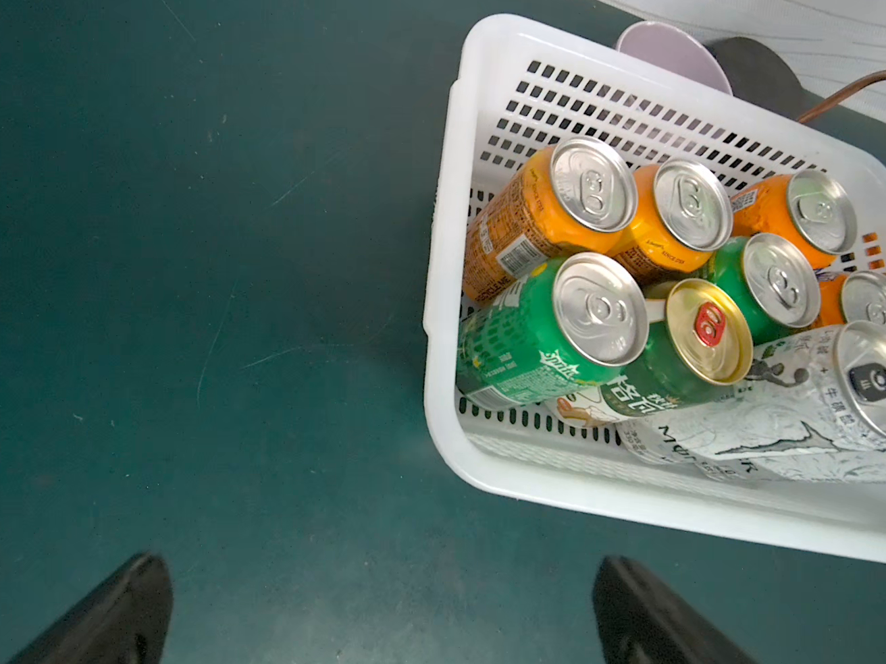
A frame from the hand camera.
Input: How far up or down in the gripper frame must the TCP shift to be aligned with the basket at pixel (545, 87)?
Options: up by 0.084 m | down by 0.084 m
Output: up by 0.084 m
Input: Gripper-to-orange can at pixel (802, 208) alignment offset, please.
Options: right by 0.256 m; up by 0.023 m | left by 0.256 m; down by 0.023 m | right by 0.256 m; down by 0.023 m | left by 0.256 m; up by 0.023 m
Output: right by 0.256 m; up by 0.023 m
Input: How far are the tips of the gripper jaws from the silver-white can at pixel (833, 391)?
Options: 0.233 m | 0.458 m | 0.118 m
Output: 0.233 m
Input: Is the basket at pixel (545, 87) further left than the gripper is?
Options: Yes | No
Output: No
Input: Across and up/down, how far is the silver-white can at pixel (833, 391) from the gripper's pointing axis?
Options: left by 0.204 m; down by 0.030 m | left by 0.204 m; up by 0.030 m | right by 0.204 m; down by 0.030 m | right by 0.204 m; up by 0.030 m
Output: right by 0.204 m; down by 0.030 m
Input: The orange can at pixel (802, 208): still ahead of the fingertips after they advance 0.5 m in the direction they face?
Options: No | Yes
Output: No
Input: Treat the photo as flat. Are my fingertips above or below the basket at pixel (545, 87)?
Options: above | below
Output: below
